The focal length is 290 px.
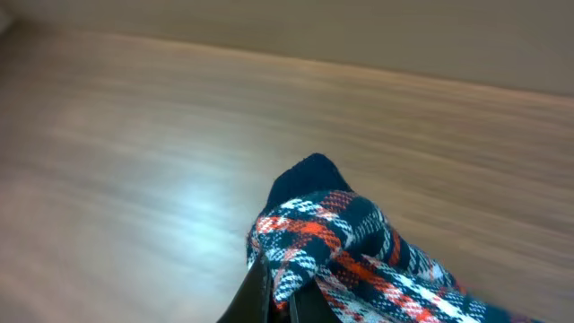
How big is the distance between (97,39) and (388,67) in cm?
47.3

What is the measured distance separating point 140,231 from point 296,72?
257mm

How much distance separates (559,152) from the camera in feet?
0.84

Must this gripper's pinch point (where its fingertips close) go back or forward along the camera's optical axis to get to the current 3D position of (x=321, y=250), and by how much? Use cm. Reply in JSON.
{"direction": "back", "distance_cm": 1.8}

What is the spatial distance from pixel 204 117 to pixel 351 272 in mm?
311

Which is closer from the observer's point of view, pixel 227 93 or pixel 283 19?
pixel 283 19

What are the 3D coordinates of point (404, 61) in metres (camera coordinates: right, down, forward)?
(0.129, -0.106, 0.310)

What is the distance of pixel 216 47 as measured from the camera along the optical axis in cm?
41.4

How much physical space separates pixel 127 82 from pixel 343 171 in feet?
1.11

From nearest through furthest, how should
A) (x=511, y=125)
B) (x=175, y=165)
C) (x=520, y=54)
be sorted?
(x=520, y=54) → (x=511, y=125) → (x=175, y=165)

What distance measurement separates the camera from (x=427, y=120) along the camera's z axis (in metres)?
0.30

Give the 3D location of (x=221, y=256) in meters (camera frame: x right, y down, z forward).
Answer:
(-0.060, 0.092, 0.280)

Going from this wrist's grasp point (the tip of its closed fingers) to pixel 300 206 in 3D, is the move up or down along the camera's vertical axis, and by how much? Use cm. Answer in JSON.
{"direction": "up", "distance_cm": 2.0}

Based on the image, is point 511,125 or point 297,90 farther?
point 297,90

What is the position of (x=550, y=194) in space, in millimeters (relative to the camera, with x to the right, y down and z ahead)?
(226, 29, 244)

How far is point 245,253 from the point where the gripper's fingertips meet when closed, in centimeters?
19.3

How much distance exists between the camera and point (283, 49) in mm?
367

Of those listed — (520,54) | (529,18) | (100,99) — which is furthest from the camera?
(100,99)

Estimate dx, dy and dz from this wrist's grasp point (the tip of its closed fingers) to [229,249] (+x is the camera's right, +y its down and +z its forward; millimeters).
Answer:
(-53, 52, 187)

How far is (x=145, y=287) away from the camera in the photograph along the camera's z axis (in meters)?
0.28

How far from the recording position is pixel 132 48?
455 millimetres

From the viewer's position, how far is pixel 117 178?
348 millimetres

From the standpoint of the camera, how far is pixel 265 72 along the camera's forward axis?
373 millimetres

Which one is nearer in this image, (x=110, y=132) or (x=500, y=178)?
(x=500, y=178)

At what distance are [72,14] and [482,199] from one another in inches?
25.49

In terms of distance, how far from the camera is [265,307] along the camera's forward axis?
6.0cm

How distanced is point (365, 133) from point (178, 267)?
0.23 metres
